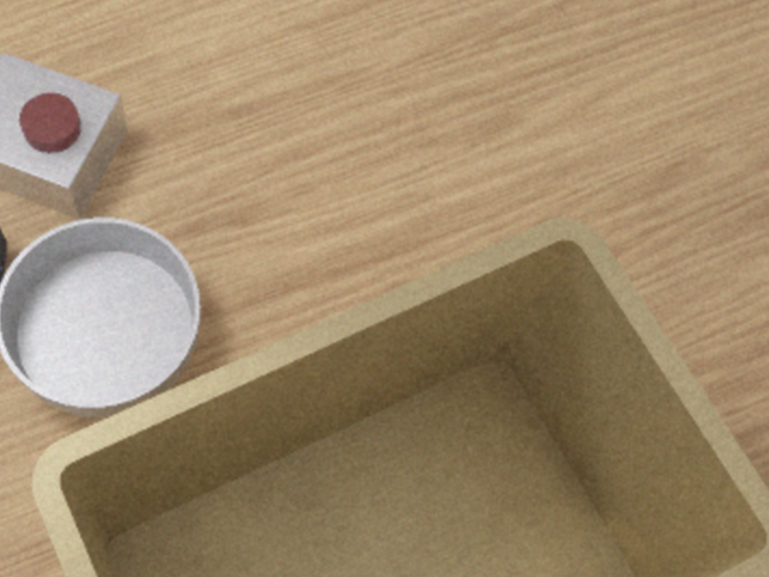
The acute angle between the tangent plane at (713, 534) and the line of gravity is 0 deg.
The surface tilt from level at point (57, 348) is 0 deg.
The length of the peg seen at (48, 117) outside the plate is 0.01 m.
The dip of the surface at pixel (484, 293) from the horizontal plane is 90 deg.
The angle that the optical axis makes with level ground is 66 deg.
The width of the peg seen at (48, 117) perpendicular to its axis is 0.03 m.
